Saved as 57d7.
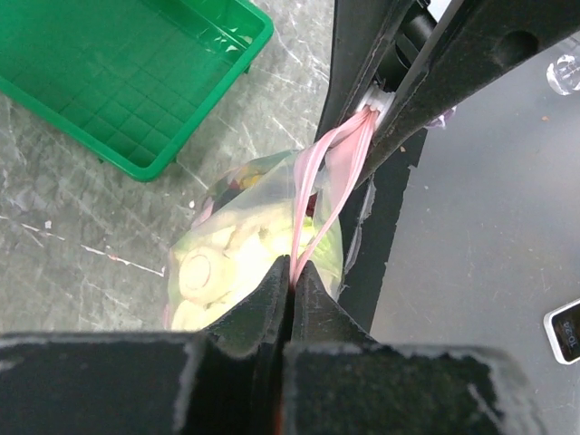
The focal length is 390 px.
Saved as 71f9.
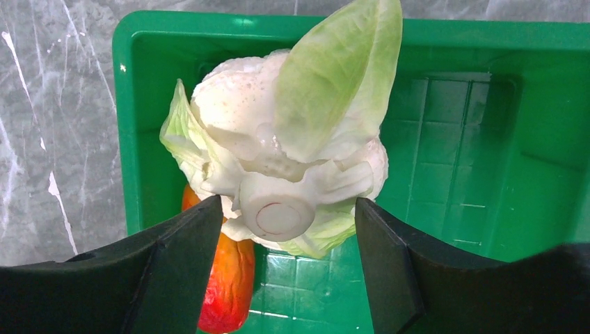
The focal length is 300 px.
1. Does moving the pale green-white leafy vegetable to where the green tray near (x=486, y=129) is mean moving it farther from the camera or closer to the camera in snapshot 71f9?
farther
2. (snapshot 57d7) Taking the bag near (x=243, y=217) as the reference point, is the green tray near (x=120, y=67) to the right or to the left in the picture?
left
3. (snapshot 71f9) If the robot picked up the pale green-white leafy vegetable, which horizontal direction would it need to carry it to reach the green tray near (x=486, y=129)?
right
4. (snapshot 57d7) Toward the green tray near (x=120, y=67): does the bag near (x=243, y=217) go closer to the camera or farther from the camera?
farther
